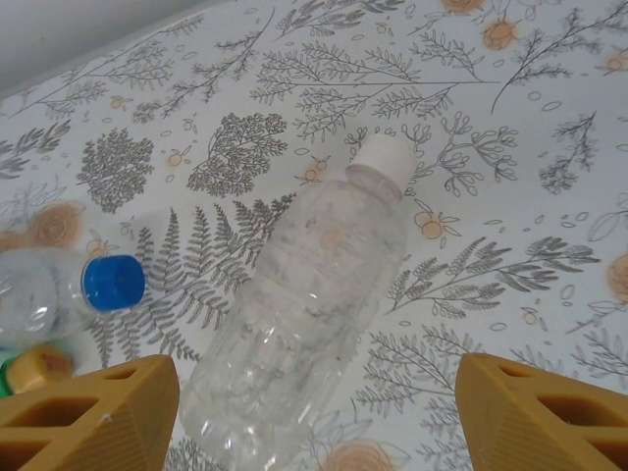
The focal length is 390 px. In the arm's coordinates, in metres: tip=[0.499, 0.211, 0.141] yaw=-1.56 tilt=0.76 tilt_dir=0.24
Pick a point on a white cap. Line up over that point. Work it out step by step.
White cap: pixel (387, 154)
Spot straight below the gripper: (364, 359)
Offset right in the picture ≈ 0.019 m
Offset up in the picture ≈ 0.095 m
Picture right, in the arm's axes = (cos(yaw), sin(yaw)) = (cos(-1.56), sin(-1.56)) = (0.011, -1.000)
Picture up, in the arm's axes = (-sin(yaw), cos(yaw)) = (1.000, 0.011)
Move = offset right × picture right + offset up × picture up = 0.019 × (0.011, -1.000) + 0.095 × (1.000, 0.011) = (0.095, -0.018) m
New position = tip + move = (0.499, 0.211) + (0.095, -0.018) = (0.594, 0.193) m
Distance to move = √(0.095² + (-0.018)²) = 0.097 m
Lined up before the move (within 0.02 m)? 0.097 ≥ 0.02, so no
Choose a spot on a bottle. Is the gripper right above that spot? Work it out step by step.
Bottle: pixel (55, 289)
Spot straight below the gripper: (364, 359)
Offset right in the picture ≈ -0.158 m
Offset up in the picture ≈ 0.036 m
Picture right, in the arm's axes = (cos(yaw), sin(yaw)) = (cos(-1.56), sin(-1.56)) = (0.011, -1.000)
Picture up, in the arm's axes = (-sin(yaw), cos(yaw)) = (1.000, 0.011)
Move = offset right × picture right + offset up × picture up = -0.158 × (0.011, -1.000) + 0.036 × (1.000, 0.011) = (0.034, 0.158) m
New position = tip + move = (0.499, 0.211) + (0.034, 0.158) = (0.533, 0.369) m
Distance to move = √(0.034² + 0.158²) = 0.162 m
Lined up (within 0.02 m)? 0.162 ≥ 0.02, so no
